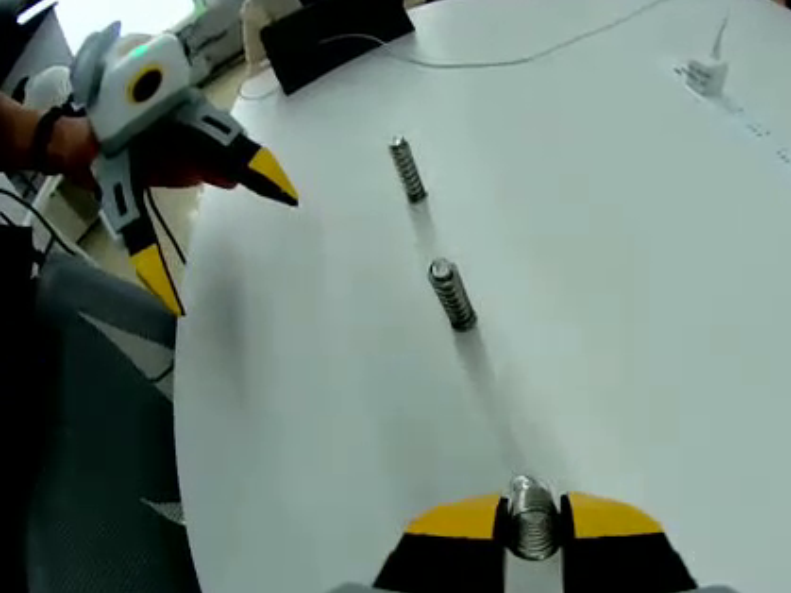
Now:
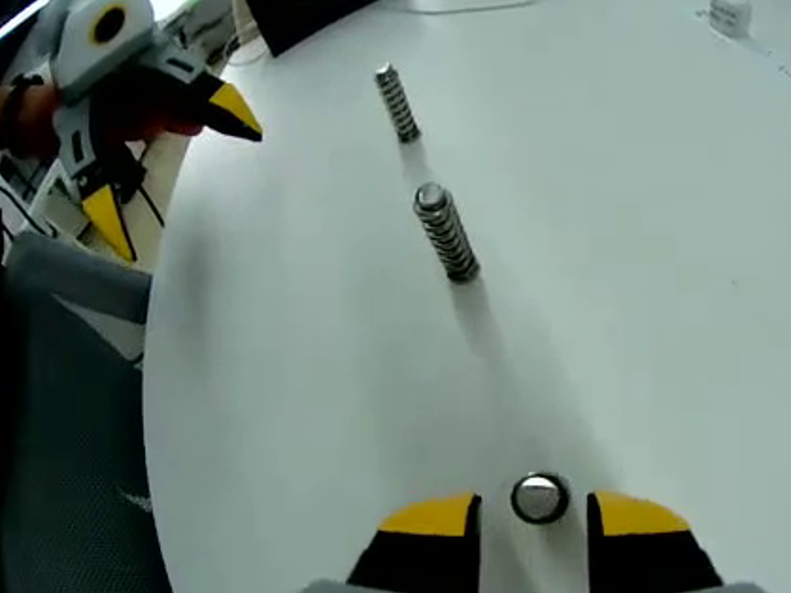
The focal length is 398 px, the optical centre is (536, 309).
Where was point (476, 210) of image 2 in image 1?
[475, 265]
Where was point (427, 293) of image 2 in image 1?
[433, 338]
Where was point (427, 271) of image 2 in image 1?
[434, 318]
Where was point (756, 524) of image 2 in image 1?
[697, 528]
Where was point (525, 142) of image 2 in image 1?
[516, 208]
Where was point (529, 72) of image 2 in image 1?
[522, 137]
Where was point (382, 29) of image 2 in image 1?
[389, 78]
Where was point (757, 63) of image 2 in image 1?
[730, 122]
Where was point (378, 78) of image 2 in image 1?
[392, 148]
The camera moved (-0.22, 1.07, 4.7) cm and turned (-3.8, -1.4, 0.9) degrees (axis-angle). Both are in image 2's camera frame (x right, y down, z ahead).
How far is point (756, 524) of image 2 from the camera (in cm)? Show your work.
In image 1: (697, 528)
Lens distortion: too large to triangulate
Depth by eye ≈ 13.2 cm
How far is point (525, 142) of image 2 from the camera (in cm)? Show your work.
In image 1: (516, 208)
Lens distortion: too large to triangulate
Depth by eye ≈ 23.1 cm
